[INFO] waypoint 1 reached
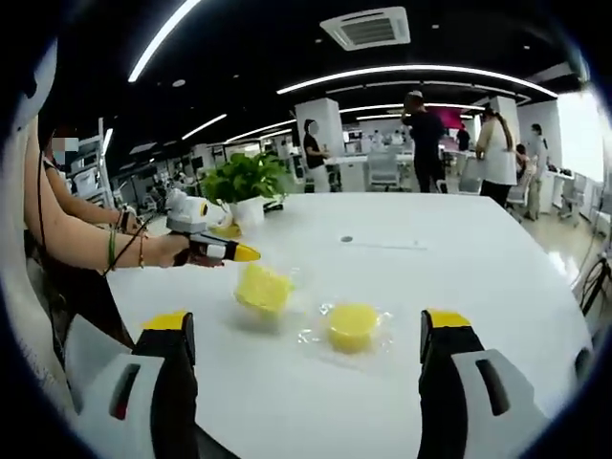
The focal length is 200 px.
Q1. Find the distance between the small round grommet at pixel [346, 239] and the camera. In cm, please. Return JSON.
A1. {"answer_cm": 61.7}

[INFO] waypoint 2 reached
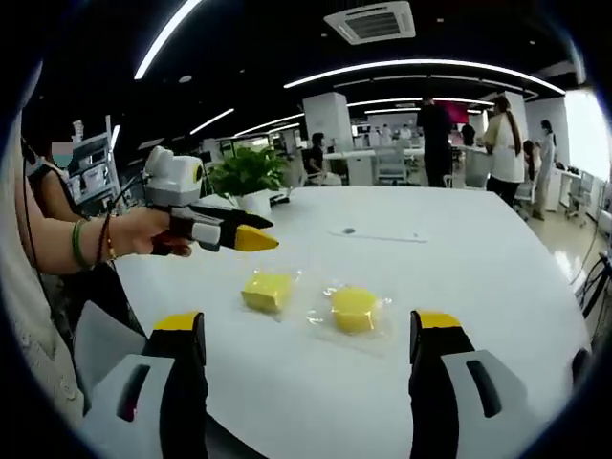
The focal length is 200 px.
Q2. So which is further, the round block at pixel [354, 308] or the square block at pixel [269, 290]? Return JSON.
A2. {"answer": "square block"}

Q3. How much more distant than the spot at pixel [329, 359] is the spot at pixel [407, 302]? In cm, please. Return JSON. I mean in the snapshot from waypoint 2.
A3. {"answer_cm": 6.8}

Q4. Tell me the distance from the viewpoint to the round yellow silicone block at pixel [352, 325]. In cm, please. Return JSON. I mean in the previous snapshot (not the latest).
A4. {"answer_cm": 26.8}

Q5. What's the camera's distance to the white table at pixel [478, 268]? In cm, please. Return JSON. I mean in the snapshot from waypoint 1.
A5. {"answer_cm": 34.5}

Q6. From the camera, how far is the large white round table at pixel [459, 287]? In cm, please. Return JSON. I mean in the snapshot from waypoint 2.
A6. {"answer_cm": 30.7}

